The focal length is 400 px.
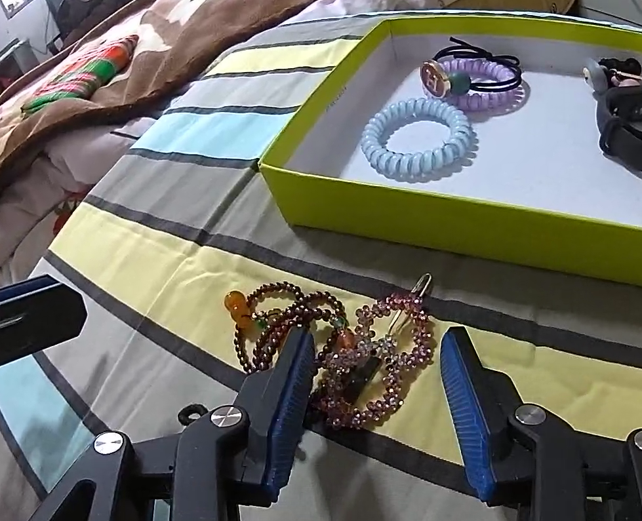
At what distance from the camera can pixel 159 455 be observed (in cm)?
7.4

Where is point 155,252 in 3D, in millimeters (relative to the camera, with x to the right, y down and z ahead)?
(-87, -3, 201)

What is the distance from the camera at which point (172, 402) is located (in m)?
0.144

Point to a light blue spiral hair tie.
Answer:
(416,137)

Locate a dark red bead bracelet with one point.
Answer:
[259, 321]

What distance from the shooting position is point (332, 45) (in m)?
0.291

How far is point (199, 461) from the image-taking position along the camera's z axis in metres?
0.068

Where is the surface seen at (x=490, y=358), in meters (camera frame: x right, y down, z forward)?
(0.052, 0.032, 0.117)

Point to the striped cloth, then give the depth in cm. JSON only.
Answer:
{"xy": [605, 375], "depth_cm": 9.9}

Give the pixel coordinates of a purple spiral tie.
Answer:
(481, 80)

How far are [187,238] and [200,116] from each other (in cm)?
13.0

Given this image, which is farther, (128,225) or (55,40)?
(55,40)

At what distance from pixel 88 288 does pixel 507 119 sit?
0.242m

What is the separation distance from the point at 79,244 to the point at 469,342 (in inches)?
9.52

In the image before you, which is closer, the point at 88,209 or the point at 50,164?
the point at 88,209

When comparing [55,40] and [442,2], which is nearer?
[442,2]

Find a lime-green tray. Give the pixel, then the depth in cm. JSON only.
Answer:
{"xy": [572, 243], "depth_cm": 10.7}

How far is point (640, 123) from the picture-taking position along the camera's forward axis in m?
0.145

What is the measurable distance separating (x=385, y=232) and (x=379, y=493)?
0.093 m

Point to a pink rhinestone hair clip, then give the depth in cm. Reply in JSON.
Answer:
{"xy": [383, 354], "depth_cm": 13.0}

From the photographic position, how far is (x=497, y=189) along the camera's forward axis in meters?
0.152

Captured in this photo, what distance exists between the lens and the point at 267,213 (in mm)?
188

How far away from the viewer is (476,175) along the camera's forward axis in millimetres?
160
